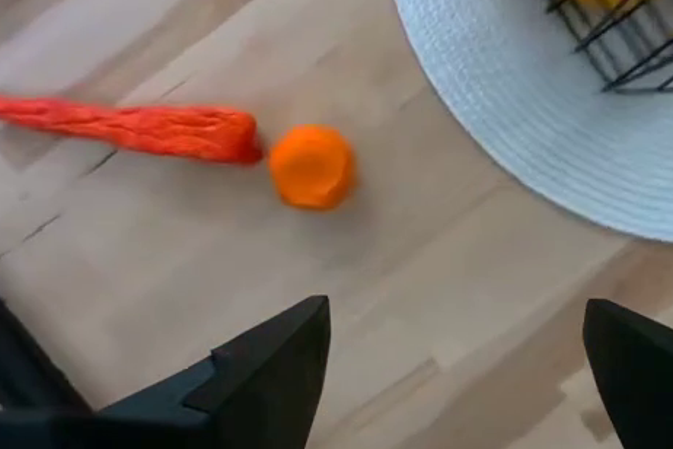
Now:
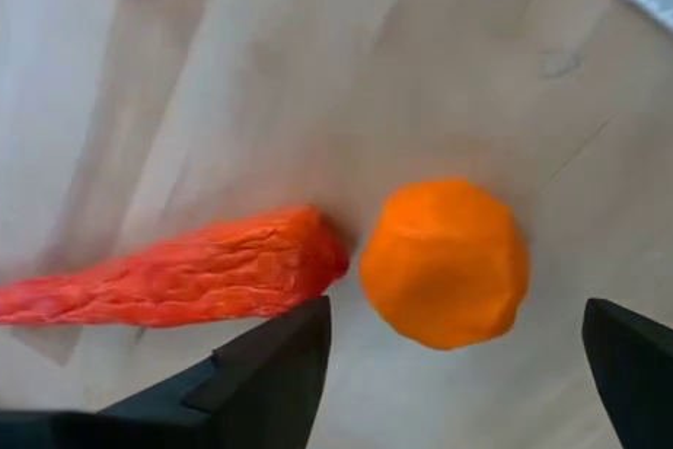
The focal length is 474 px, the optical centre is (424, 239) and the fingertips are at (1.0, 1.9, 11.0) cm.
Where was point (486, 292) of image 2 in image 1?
[328, 174]
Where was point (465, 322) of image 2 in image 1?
[313, 191]
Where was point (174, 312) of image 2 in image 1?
[146, 143]
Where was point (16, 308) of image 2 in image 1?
[27, 111]
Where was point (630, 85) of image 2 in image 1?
[424, 123]
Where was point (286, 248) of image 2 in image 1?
[238, 124]
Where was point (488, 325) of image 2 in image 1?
[323, 195]
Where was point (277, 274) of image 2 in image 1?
[226, 136]
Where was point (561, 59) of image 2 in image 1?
[398, 103]
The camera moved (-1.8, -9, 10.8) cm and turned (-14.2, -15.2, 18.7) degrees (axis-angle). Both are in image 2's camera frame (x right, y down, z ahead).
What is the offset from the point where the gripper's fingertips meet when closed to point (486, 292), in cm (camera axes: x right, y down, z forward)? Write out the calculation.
Same point in image 1: (328, 174)
Lens distortion: small
Corrected for the turn = (328, 174) rotated by (14.2, 15.2, -18.7) degrees = (416, 68)
Shift in y = 68 − 292 = -224 px
Pixels from centre = 68 − 239 = -171 px
Depth = (focal length × move down − pixels from centre × move ahead) ÷ shift = (474 × (-9) − (-171) × 10.8) ÷ (-224) = (-4266 − (-1846.8)) ÷ (-224) = -2419.2 ÷ (-224) = 10.8 cm
Right of the camera = (x − centre x) × depth ÷ focal length = (486 − 424) × 10.8 ÷ 474 = 1.4 cm
Down from the camera = (y − centre y) × depth ÷ focal length = (292 − 239) × 10.8 ÷ 474 = 1.2 cm
Offset = (right, down, depth) − fingertips = (1.4, 1.2, 10.8) − (1.0, 1.9, 11.0) = (0.4, -0.7, -0.2) cm
Between the fingers? yes
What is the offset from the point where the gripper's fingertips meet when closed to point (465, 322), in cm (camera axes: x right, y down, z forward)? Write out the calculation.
Same point in image 1: (313, 191)
Lens distortion: small
Corrected for the turn = (313, 191) rotated by (14.2, 15.2, -18.7) degrees = (408, 91)
Shift in y = 91 − 322 = -231 px
Pixels from centre = 91 − 239 = -148 px
Depth = (focal length × move down − pixels from centre × move ahead) ÷ shift = (474 × (-9) − (-148) × 10.8) ÷ (-231) = (-4266 − (-1598.4)) ÷ (-231) = -2667.6 ÷ (-231) = 11.5 cm
Right of the camera = (x − centre x) × depth ÷ focal length = (465 − 424) × 11.5 ÷ 474 = 1.0 cm
Down from the camera = (y − centre y) × depth ÷ focal length = (322 − 239) × 11.5 ÷ 474 = 2.0 cm
Offset = (right, down, depth) − fingertips = (1.0, 2.0, 11.5) − (1.0, 1.9, 11.0) = (0.0, 0.1, 0.5) cm
Between the fingers? maybe
